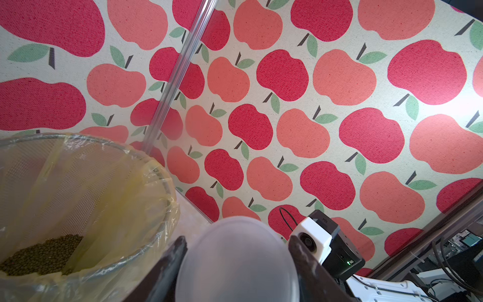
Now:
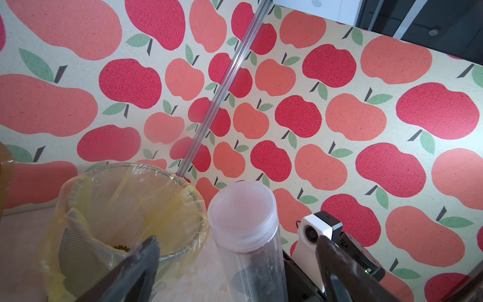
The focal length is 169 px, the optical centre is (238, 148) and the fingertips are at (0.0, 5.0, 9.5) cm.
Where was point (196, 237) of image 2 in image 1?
[160, 228]
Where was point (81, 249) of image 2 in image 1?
out of view
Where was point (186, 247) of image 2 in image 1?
[145, 246]
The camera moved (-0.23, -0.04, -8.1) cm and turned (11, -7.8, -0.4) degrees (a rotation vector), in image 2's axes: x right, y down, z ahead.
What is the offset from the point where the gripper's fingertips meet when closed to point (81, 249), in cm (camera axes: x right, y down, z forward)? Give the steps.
Match in image 1: out of view, so can't triangulate
Depth: about 22.2 cm
Right of the camera: about -20.7 cm
Down from the camera: about 12.5 cm
Offset = (right, down, depth) - fingertips = (-20.7, 12.5, 22.2) - (0.0, 5.0, 9.5) = (-20.7, 7.5, 12.7) cm
Between the fingers? no
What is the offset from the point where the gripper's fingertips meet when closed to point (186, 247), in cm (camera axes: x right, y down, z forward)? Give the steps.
Match in image 1: (145, 246)
Lens distortion: small
Corrected for the turn = (145, 246) rotated by (-11, 7.8, 0.4) degrees = (162, 286)
Disparity in y = 286 - 247 = 39 px
Pixels from centre = 286 - 148 = 138 px
Depth = (focal length * move down - pixels from centre * move ahead) / disparity = (169 * (-0.04) - 138 * (-8.1)) / 39 = (-6.76 - (-1117.8)) / 39 = 1111.04 / 39 = 28.5 cm
Right of the camera: about -8.8 cm
Down from the camera: about 15.8 cm
Offset = (right, down, depth) - fingertips = (-8.8, 15.8, 28.5) - (0.0, 5.0, 9.5) = (-8.8, 10.8, 19.0) cm
Between the fingers? no
